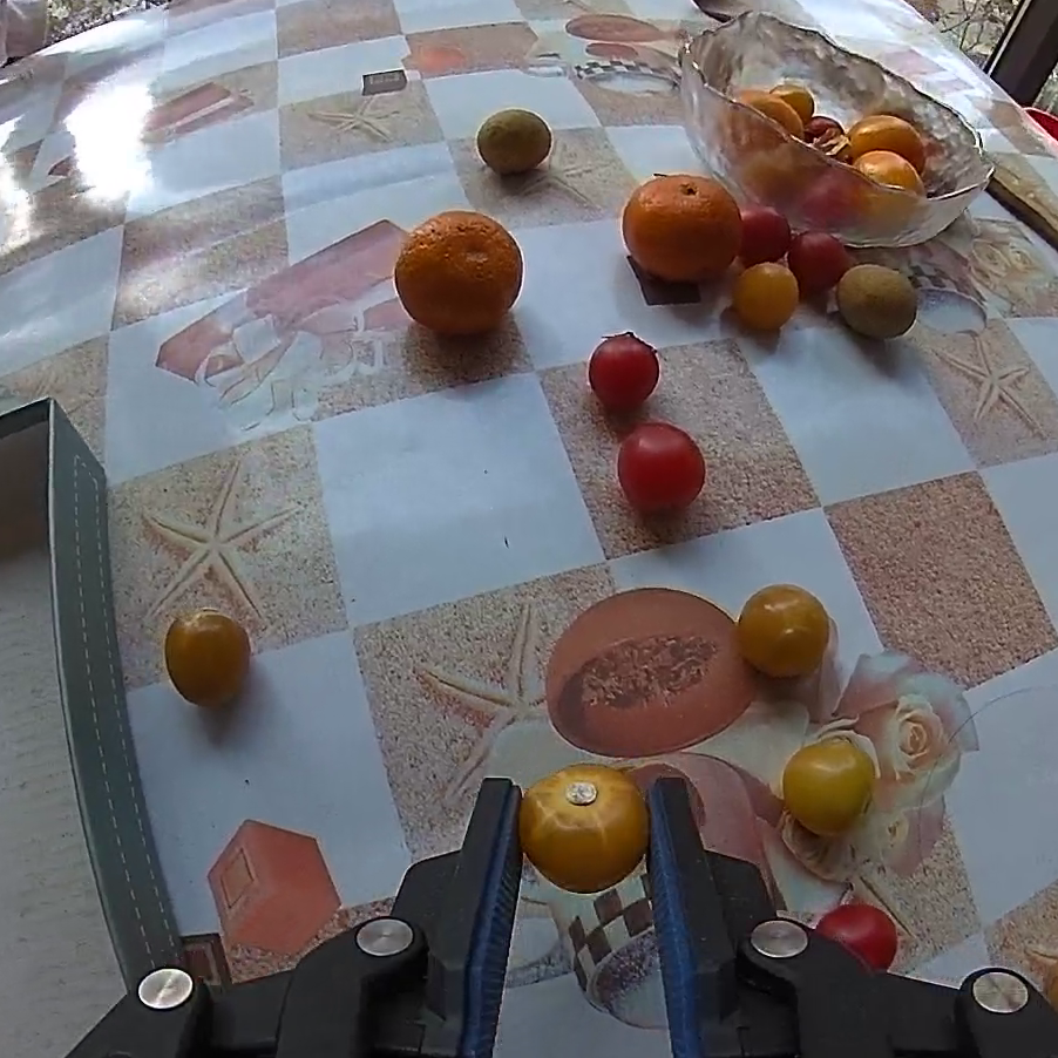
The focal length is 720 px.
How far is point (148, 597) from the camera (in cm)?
16.5
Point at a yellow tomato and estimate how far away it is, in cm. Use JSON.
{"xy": [584, 828], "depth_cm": 11.0}
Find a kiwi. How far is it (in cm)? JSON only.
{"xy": [874, 300], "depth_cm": 20.6}
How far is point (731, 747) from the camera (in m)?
0.17
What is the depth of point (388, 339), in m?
0.20
